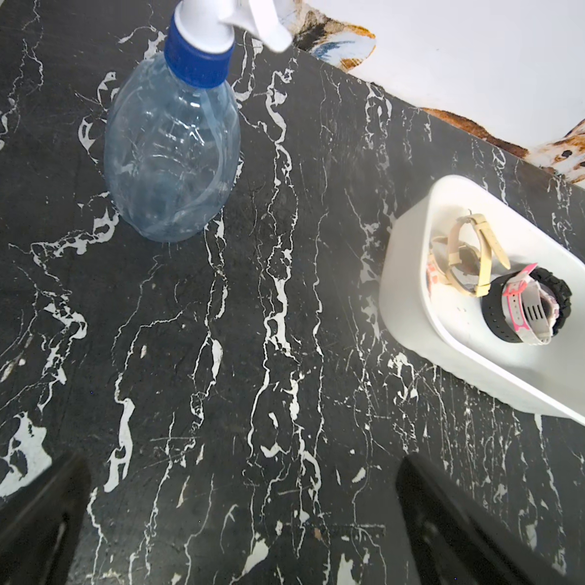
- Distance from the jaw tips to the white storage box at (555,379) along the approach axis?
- 8.1 in
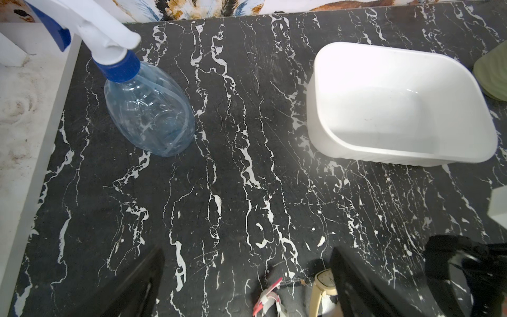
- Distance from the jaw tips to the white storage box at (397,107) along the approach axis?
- 9.6 in
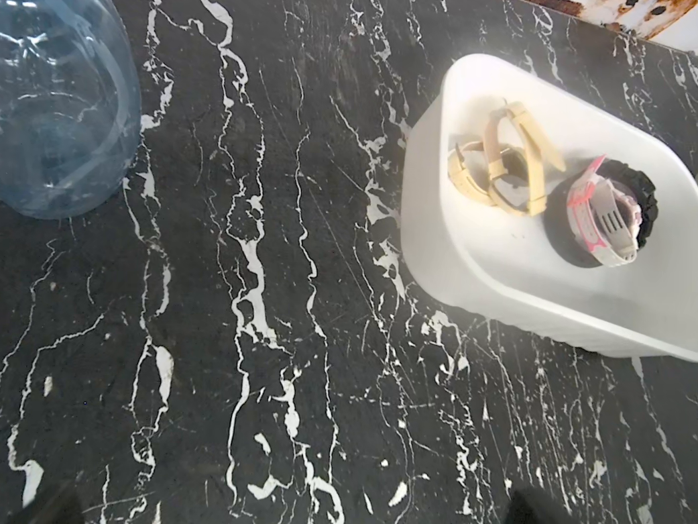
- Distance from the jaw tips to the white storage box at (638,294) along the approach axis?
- 9.7 in
